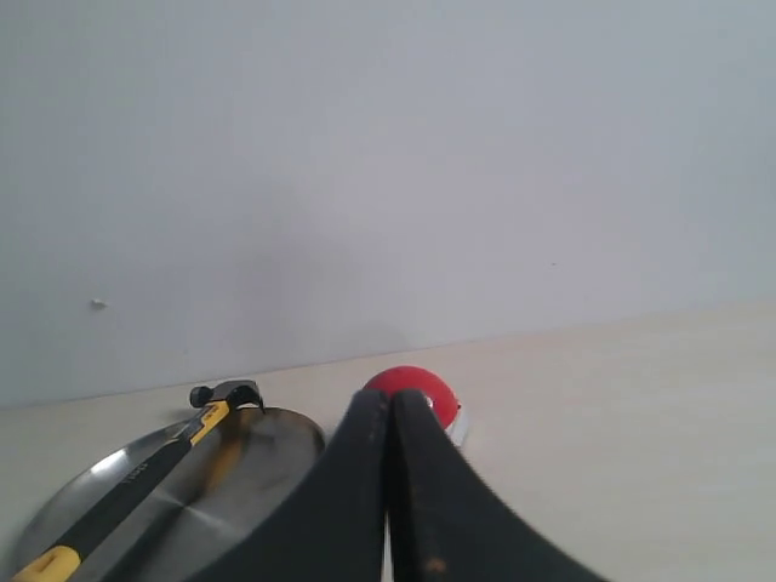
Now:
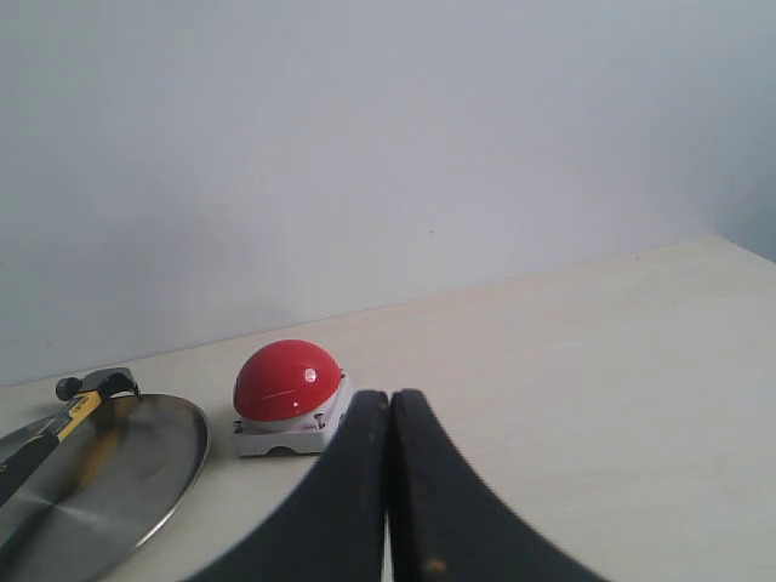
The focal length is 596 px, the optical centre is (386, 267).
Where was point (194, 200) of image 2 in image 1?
[321, 226]
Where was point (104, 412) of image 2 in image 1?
[231, 422]
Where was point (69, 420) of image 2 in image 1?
[201, 426]
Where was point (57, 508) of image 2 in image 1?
[187, 510]
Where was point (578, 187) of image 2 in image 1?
[719, 222]
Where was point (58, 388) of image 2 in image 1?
[192, 395]
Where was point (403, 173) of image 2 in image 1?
[525, 204]
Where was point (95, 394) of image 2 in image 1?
[224, 404]
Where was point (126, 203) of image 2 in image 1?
[260, 226]
